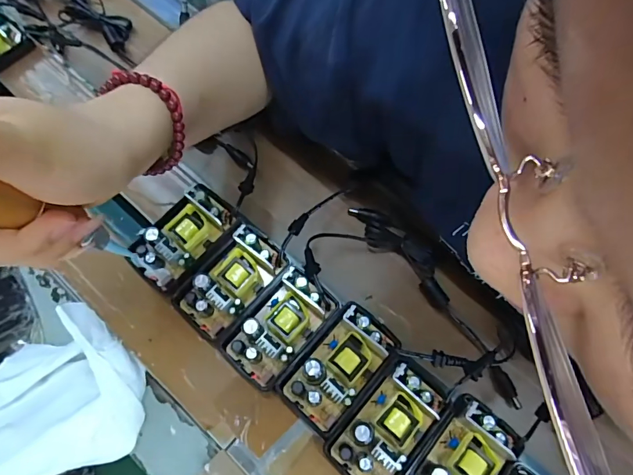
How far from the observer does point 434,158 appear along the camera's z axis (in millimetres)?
278

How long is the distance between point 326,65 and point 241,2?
11.3cm

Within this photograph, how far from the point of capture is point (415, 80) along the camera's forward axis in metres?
0.235

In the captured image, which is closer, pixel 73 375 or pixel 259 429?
pixel 259 429

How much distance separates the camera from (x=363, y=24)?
0.232 m

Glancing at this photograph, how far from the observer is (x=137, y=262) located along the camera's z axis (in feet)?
1.010

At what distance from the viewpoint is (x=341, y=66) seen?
0.256 m

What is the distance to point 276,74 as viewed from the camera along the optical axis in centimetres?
31.9

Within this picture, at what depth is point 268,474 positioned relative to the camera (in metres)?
0.272

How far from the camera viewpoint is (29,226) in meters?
0.181

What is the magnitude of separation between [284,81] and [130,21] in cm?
26.5

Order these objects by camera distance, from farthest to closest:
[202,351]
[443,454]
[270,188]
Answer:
[270,188]
[202,351]
[443,454]

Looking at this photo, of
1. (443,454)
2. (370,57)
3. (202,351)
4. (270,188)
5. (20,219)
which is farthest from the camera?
(270,188)

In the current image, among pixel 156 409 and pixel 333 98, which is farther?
pixel 156 409

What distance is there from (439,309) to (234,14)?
292mm

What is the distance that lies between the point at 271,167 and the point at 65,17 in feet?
0.928

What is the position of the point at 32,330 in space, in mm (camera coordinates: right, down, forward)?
(-240, 79, 349)

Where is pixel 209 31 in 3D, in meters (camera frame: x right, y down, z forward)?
(-0.076, -0.147, 0.294)

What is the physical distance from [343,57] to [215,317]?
0.196m

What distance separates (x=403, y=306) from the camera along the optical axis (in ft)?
1.177

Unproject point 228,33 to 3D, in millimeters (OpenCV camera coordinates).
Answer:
(-65, -149, 304)

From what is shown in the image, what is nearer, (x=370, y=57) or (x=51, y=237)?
(x=51, y=237)

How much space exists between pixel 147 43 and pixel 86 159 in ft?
1.136
